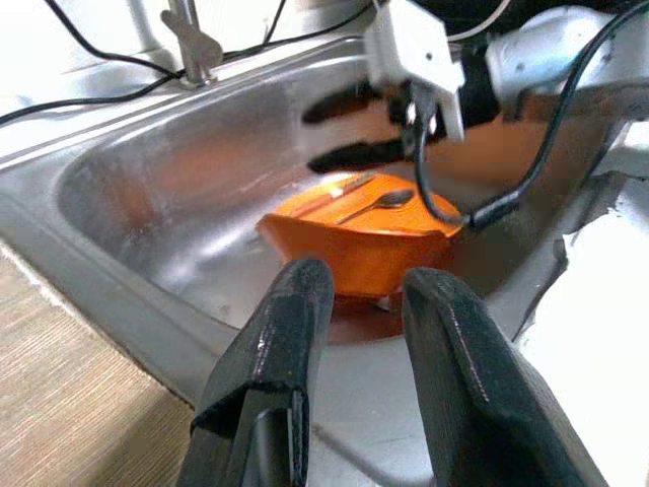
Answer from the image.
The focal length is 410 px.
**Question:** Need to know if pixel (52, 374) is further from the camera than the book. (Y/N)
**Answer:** I can't see the book here.

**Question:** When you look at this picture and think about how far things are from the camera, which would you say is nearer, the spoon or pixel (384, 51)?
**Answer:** pixel (384, 51)

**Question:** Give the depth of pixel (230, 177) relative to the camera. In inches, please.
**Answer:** 19.4 in

